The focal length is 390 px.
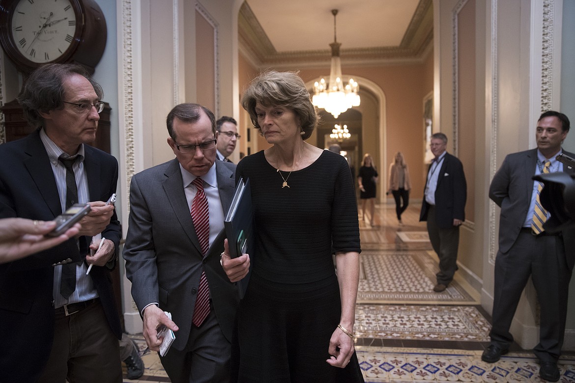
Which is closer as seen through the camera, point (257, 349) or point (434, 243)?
point (257, 349)

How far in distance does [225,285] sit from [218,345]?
10.2 inches

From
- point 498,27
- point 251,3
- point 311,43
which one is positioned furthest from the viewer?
point 311,43

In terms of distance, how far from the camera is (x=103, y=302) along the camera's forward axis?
5.41 feet

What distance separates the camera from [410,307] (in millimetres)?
4391

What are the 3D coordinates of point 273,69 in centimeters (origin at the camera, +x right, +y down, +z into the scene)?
(-5, -46, 146)

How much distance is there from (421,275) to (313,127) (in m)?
4.73

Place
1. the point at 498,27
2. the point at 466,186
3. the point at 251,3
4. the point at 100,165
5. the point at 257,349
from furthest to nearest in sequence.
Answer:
the point at 251,3 → the point at 466,186 → the point at 498,27 → the point at 100,165 → the point at 257,349

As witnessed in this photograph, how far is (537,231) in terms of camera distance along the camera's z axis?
298 centimetres

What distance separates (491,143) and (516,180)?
0.98 metres

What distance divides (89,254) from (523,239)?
3.10 m

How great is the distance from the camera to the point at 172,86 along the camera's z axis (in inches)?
155

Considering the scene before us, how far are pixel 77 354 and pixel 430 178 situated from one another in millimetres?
4650

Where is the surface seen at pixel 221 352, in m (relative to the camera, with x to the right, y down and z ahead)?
(-0.28, 0.68, 1.63)

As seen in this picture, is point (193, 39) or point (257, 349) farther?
point (193, 39)

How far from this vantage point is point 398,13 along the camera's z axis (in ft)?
33.1

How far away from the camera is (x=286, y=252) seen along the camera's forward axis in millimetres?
1416

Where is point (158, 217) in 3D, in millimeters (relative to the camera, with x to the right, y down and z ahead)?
(-542, 108, 1621)

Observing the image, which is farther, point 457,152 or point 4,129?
point 457,152

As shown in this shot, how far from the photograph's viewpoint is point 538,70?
3.23 metres

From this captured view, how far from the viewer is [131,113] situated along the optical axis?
352cm

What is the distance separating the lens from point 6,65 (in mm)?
3398

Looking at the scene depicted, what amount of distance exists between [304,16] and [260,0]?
1.52 meters
